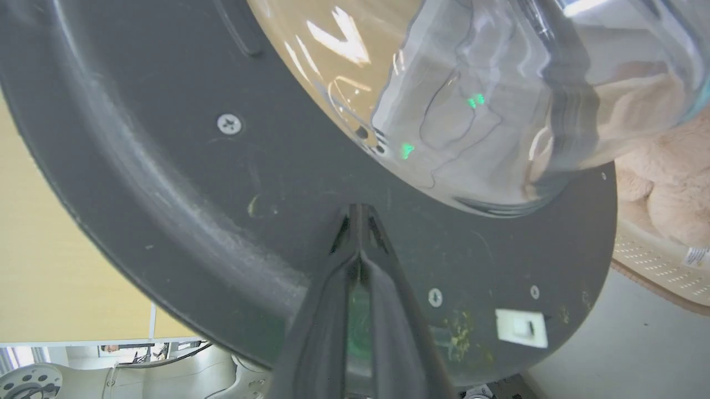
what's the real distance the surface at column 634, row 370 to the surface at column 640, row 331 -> Roughly 2.4 in in a straight line.
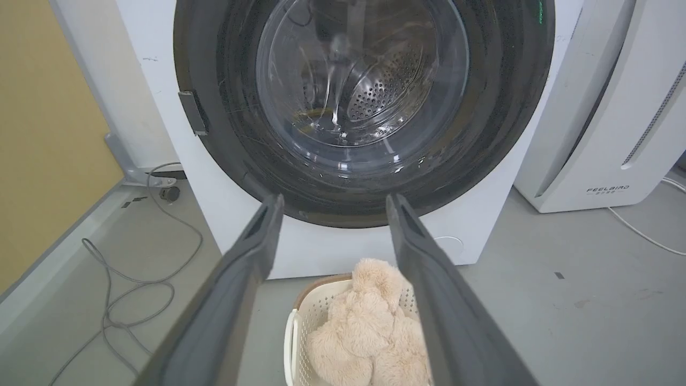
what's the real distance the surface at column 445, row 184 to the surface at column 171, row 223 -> Roughly 34.0 in in a straight line.
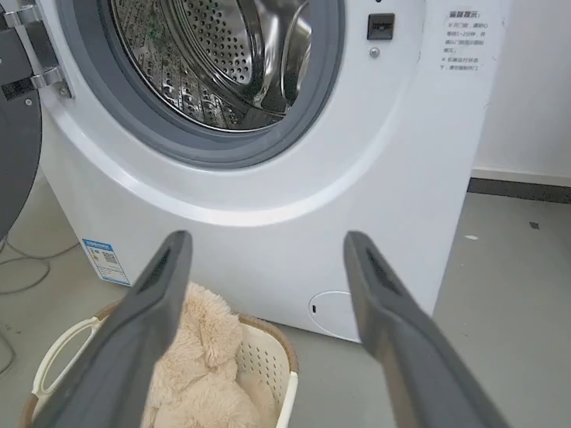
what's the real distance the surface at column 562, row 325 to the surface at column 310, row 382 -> Roughly 16.8 in in a straight line.
